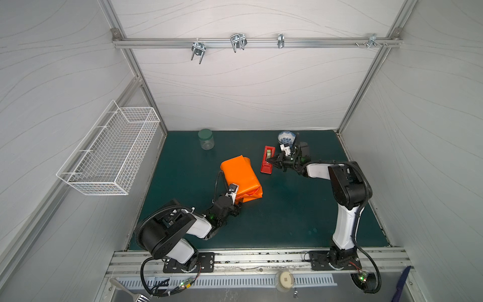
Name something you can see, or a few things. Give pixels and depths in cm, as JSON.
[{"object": "aluminium cross rail", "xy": [117, 42], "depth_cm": 78.7}, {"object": "green lid glass jar", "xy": [205, 136], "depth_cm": 107.7}, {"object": "white wire basket", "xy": [113, 158], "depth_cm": 70.5}, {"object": "right metal bracket", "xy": [372, 40], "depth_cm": 78.6}]
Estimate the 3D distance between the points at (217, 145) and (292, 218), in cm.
59.7
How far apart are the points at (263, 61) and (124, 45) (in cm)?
63.2
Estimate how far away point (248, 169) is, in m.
0.97
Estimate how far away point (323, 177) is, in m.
0.67
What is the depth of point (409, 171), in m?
0.75
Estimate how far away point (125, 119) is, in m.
0.81
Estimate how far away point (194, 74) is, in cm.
97.1
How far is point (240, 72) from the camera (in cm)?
95.9
